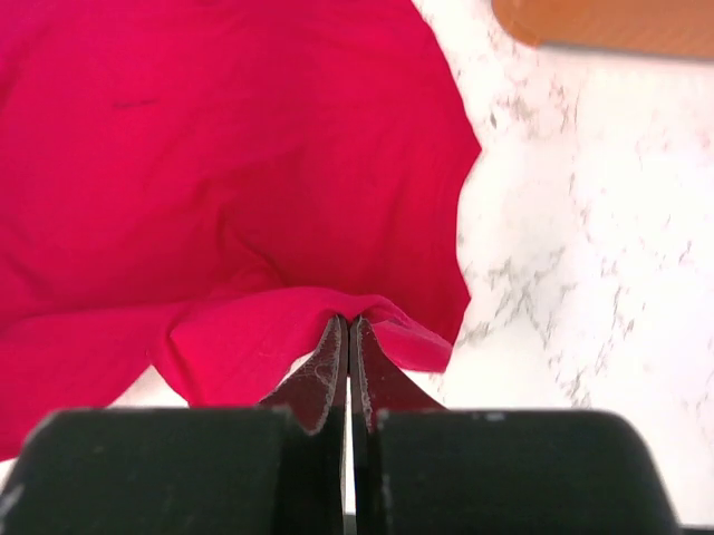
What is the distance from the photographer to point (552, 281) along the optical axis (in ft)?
1.30

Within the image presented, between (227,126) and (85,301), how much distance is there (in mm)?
197

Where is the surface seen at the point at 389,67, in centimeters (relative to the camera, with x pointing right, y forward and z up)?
(3.3, 40.8, 18.9)

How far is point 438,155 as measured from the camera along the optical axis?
0.40 m

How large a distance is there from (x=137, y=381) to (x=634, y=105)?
525 mm

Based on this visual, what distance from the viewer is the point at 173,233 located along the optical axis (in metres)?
0.38

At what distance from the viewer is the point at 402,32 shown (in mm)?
413

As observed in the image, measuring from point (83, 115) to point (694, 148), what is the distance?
1.888ft

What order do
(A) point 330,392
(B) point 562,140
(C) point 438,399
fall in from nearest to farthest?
(A) point 330,392, (C) point 438,399, (B) point 562,140

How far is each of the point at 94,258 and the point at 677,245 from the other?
1.741ft

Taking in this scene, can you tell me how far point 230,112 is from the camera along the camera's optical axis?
0.40 meters

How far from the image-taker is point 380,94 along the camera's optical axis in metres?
0.41

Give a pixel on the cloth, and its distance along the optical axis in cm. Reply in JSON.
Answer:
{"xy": [223, 167], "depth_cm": 39.1}

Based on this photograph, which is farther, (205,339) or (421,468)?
(205,339)

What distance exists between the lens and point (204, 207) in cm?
38.4

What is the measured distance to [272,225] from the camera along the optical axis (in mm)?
383

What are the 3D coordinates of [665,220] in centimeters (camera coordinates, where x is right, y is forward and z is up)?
(29.3, 40.7, 4.6)

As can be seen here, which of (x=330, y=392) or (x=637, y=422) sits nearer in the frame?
(x=330, y=392)
